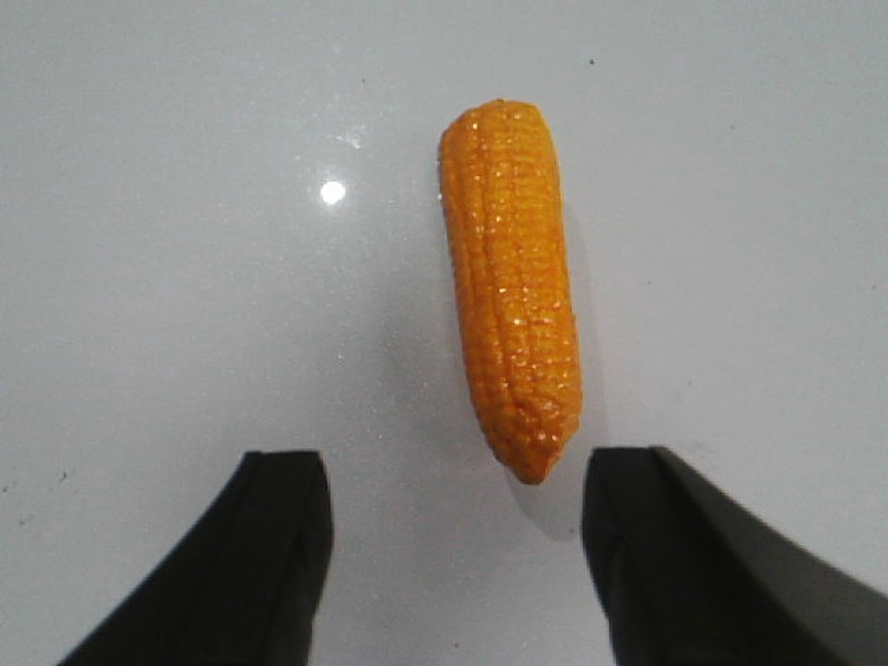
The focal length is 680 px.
How long does the orange-yellow kernelled corn cob @ 515,285 measure from end to end? (in mm) No need to be exact.

132 mm, roughly.

I'm wondering whether the orange-yellow kernelled corn cob @ 515,285 is less wide than 90 mm. Answer yes or no.

yes

